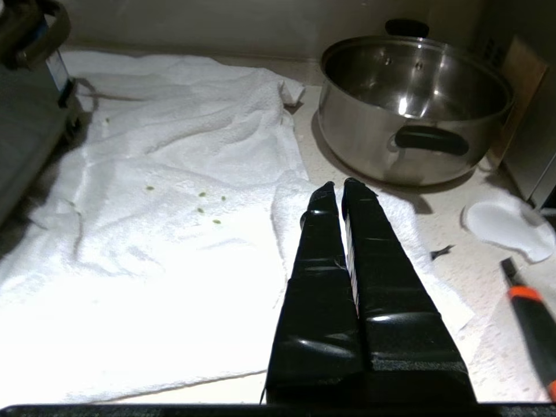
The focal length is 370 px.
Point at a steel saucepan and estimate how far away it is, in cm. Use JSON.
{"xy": [415, 100], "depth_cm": 59.1}
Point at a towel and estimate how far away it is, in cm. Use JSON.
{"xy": [112, 303], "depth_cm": 32.8}
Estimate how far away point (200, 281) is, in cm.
35.4
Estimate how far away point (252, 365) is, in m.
0.303
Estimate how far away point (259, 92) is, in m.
0.579
